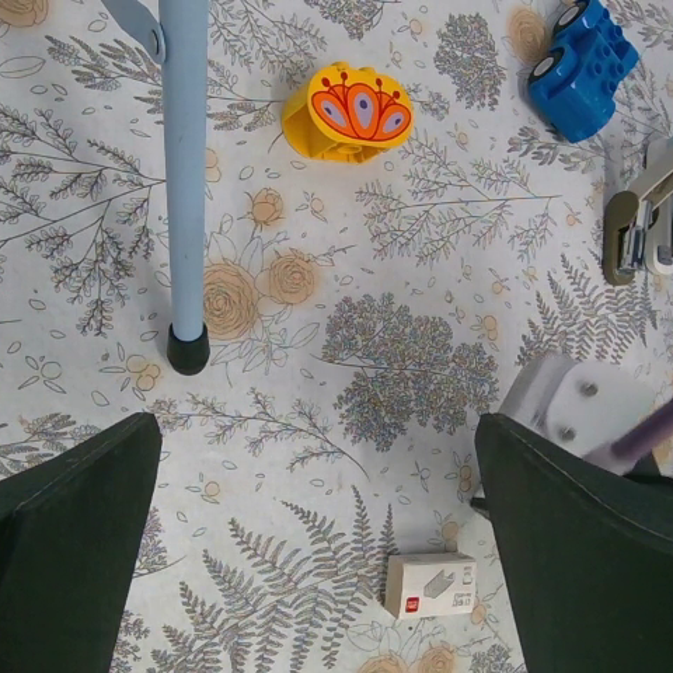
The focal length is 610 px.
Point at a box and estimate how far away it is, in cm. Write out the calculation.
Location: (432, 578)
Edges: (431, 554), (431, 616)
Size in the image = 616 − 554 = 62 px
Real size ≈ 3.4 cm
Depth = focal length × real size / size in the image = 610 × 3.4 / 62 = 33.5 cm
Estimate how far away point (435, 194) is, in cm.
36.9
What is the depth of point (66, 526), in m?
0.094
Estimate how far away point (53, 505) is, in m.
0.090
